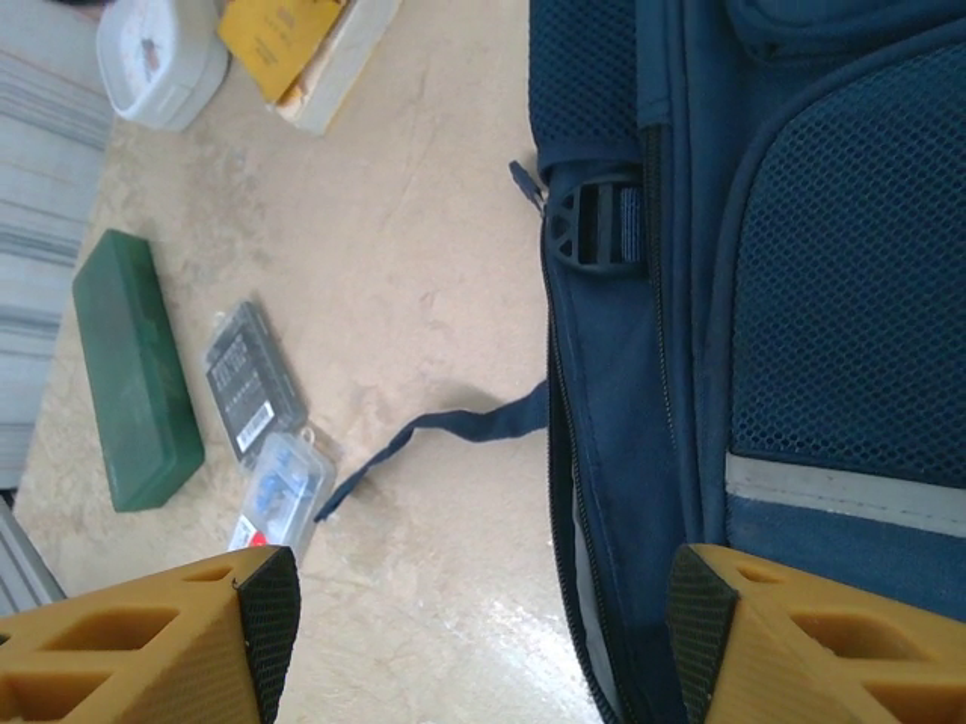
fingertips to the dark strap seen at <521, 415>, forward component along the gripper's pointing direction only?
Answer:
About 0.129 m.
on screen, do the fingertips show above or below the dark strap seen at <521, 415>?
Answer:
Below.
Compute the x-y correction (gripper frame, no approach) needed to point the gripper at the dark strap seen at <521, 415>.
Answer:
Right: 0.014 m / down: 0.052 m.
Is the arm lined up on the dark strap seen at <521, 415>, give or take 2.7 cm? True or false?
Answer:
false
